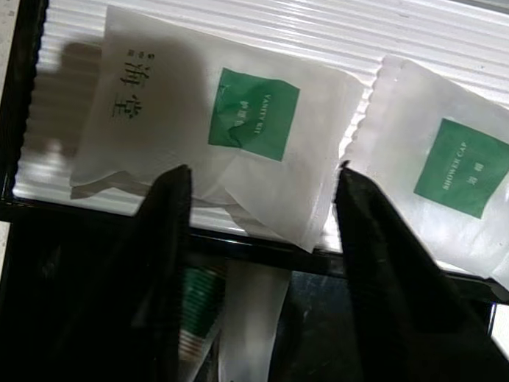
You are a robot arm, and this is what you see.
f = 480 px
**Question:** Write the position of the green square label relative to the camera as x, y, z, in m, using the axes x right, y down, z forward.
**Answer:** (0.094, -0.017, 0.182)

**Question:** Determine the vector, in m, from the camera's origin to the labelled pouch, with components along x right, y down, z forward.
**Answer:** (0.102, -0.009, 0.181)

